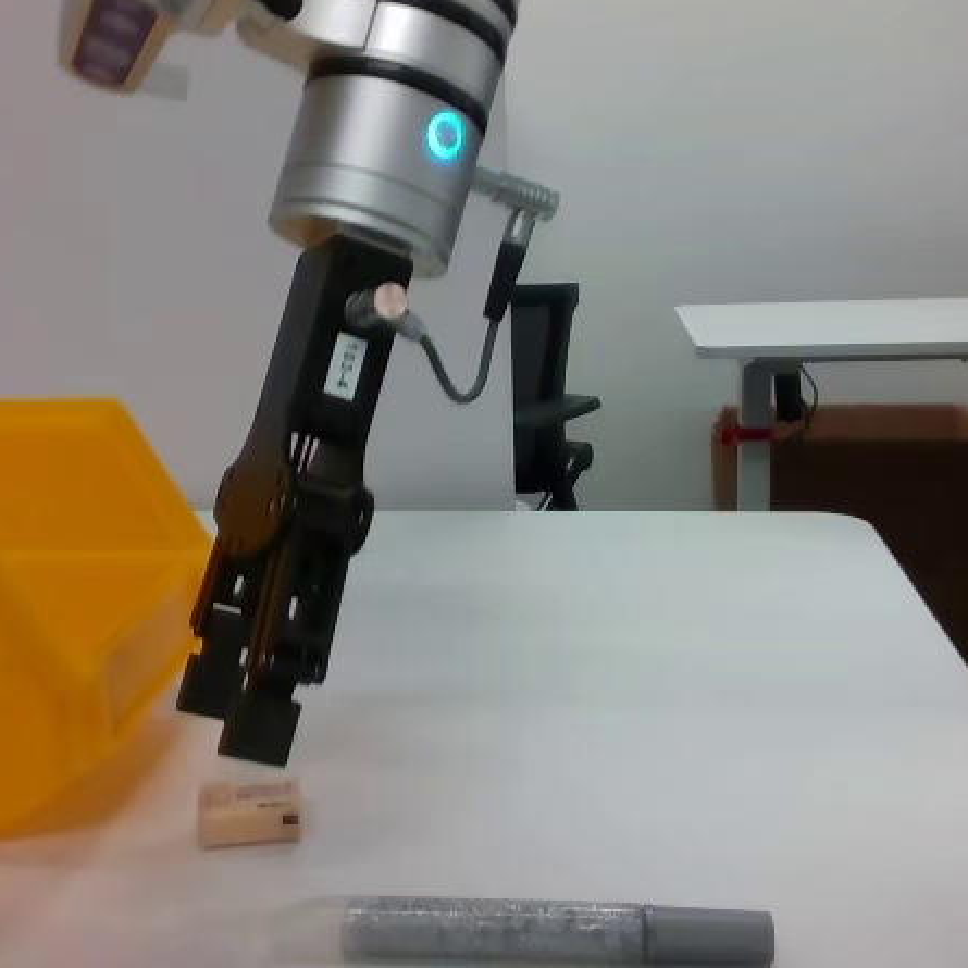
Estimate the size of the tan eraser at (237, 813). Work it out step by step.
Physical size ≈ 3.1 cm
Edge pixels: (199, 816), (301, 809)
Size in the image = √((301 - 199)² + (816 - 809)²) = 102 px
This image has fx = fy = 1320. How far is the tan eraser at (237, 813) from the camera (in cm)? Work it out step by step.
Depth = focal length × physical size / size in the image = 1320 × 3.1 / 102 = 40.1 cm
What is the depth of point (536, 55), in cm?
266.5
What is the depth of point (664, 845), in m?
0.407
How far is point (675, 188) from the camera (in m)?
2.674
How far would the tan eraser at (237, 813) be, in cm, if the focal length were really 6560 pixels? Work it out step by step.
Depth = focal length × physical size / size in the image = 6560 × 3.1 / 102 = 199.4 cm
